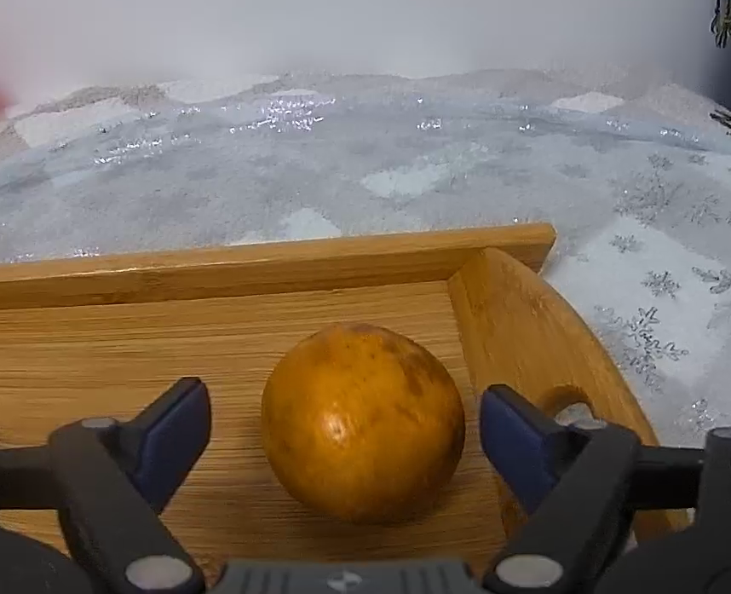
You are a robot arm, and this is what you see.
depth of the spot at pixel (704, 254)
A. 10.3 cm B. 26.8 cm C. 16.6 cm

B. 26.8 cm

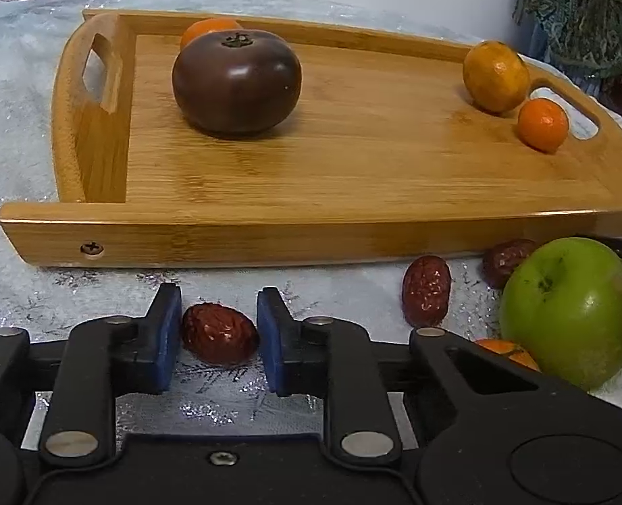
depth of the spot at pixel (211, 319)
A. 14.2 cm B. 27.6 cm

A. 14.2 cm

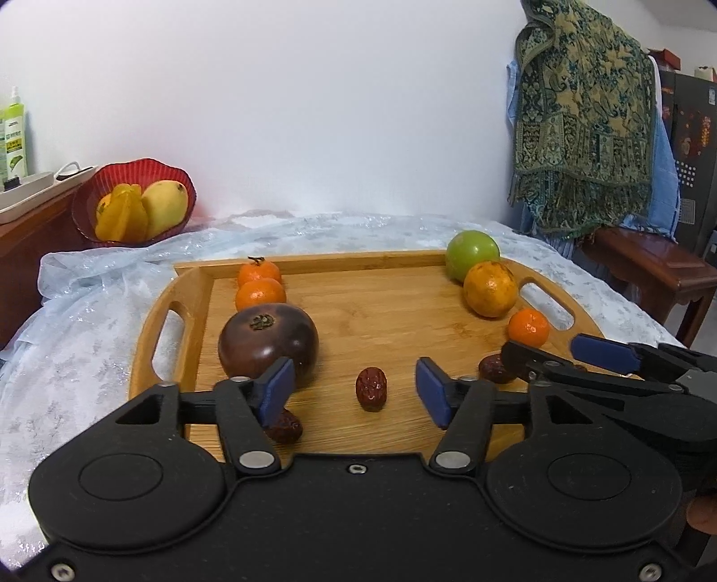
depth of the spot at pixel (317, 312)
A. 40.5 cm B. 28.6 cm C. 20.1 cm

B. 28.6 cm

